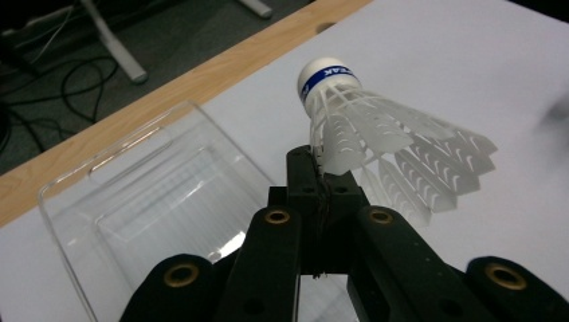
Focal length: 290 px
Q: For this image, is the camera closer to pixel [477, 222] or not, when compared with pixel [395, 54]?
a. Yes
b. No
A: a
Q: For this image, is the camera closer to pixel [353, 58] or not, when compared with pixel [254, 185]?
a. No
b. Yes
A: a
Q: For this image, is the camera closer to pixel [141, 93] or not, when compared with pixel [471, 39]?
a. Yes
b. No
A: b
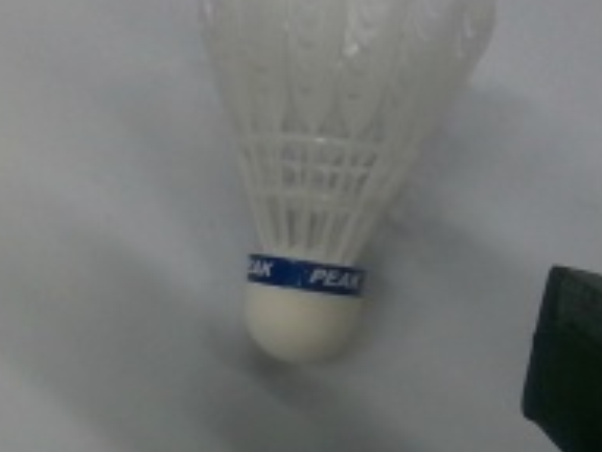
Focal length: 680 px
Q: For this image, is the camera closer to pixel [343, 54] or not, when compared with pixel [572, 343]?
a. No
b. Yes
A: a
Q: For this image, is the camera closer to pixel [540, 447] or not, when compared with pixel [380, 105]?
a. No
b. Yes
A: a
Q: For this image, is the camera closer to the shuttlecock at pixel [327, 152] or not, when compared with pixel [522, 324]?
a. Yes
b. No
A: a
